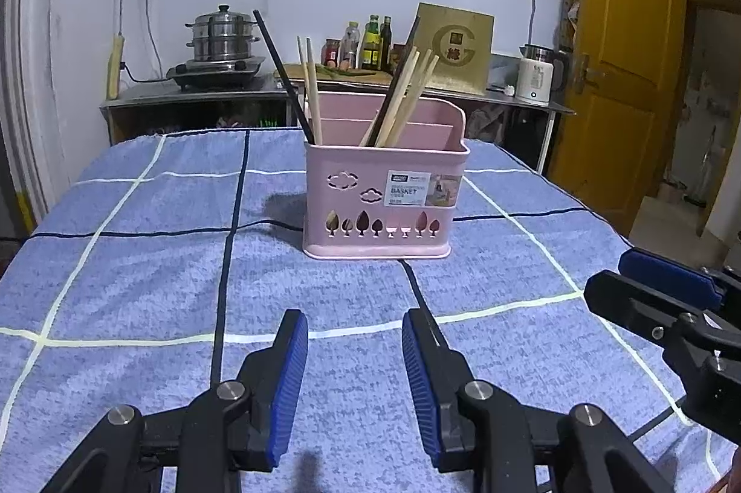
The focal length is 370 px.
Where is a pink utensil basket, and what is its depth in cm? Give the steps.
Location: (377, 203)
Endpoints: (307, 175), (461, 179)
Size in the image = sqrt((461 - 307)^2 + (179 - 175)^2) = 154 px
Physical size ≈ 13.7 cm
Distance = focal length * physical size / size in the image = 370 * 13.7 / 154 = 32.9 cm
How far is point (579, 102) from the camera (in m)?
1.368
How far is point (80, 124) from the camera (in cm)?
95.3
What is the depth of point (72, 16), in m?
0.762
